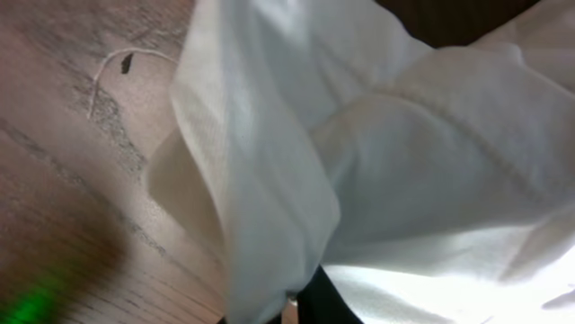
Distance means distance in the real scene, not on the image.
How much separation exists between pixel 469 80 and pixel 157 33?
110 mm

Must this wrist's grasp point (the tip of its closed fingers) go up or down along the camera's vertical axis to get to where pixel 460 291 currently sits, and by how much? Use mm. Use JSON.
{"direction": "down", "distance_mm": 34}

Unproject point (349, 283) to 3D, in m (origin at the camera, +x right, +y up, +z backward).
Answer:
(0.030, -0.060, -0.144)

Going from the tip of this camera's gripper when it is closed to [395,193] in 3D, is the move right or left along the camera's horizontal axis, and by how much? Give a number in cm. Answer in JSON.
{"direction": "right", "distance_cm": 4.5}

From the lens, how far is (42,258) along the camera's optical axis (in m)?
0.117

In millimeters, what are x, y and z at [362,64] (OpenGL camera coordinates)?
(25, 34, -100)

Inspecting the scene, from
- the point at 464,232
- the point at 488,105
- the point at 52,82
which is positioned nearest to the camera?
the point at 52,82

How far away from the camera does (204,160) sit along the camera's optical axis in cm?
10.6

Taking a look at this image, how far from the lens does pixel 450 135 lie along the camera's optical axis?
0.372 ft

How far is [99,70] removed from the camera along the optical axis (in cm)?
9.1

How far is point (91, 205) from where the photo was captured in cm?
11.0

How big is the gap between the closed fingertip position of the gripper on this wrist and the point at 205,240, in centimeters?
4.4

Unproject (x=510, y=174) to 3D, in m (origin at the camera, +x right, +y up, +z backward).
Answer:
(0.093, -0.005, -0.122)

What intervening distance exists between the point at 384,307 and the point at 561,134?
0.372 feet

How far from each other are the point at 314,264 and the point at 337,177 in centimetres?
4.4

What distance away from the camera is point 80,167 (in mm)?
103

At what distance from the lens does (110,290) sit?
0.128 meters

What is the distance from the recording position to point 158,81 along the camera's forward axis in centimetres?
9.5

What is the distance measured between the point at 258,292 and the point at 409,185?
0.082m

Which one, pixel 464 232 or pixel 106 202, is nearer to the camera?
pixel 106 202

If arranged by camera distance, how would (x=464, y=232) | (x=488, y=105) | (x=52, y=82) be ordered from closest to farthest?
(x=52, y=82)
(x=488, y=105)
(x=464, y=232)

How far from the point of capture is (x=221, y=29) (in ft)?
0.292

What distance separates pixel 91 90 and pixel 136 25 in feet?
0.085

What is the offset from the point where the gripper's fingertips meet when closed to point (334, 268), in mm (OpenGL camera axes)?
(22, -16, -43)

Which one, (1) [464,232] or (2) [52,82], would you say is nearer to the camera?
(2) [52,82]

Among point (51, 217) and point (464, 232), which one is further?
point (464, 232)
